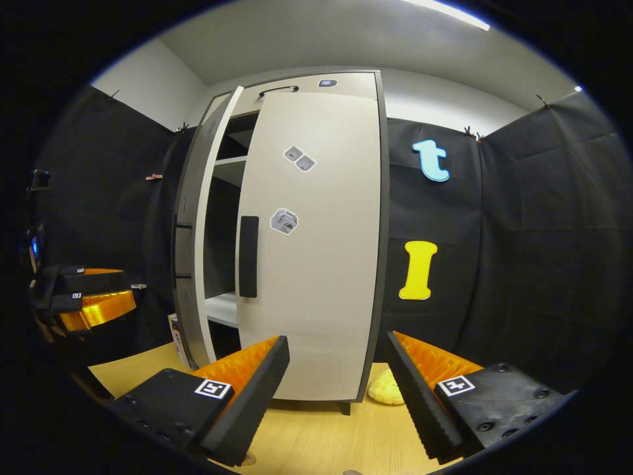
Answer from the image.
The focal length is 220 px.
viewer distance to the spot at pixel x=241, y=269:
327 millimeters.
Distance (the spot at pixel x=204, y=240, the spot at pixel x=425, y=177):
1010 millimeters.
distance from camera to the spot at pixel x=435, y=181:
899 millimeters.
